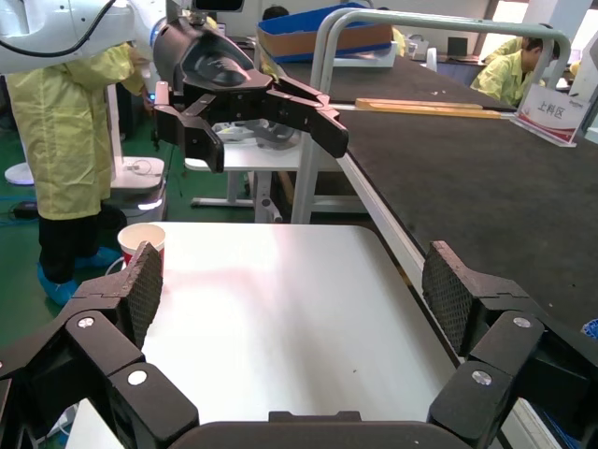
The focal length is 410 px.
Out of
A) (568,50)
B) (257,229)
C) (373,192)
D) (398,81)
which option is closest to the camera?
(373,192)

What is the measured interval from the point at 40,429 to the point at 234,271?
2.381 feet

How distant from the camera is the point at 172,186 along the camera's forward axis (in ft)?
9.27

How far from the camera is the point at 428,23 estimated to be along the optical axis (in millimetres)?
1057

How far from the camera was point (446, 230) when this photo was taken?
0.60 metres

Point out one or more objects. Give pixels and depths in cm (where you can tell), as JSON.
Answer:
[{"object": "white table", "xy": [286, 308], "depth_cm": 73.5}, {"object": "paper cup", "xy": [141, 239]}]

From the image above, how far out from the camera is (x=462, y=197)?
27.47 inches

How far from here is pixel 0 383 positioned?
0.251 ft

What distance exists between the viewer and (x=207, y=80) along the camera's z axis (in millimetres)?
325

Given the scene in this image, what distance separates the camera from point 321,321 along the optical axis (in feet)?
2.35

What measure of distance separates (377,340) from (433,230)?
21.8cm

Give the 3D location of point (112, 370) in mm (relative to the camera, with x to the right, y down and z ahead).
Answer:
(-38, 30, 80)

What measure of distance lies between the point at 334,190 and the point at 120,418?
4.119 feet

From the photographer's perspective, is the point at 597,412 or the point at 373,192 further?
the point at 373,192

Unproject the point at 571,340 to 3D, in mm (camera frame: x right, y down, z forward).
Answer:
(64, 27, 100)

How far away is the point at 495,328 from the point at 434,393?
1.889ft

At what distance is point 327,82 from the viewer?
1.09m

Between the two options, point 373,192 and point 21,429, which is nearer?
point 21,429
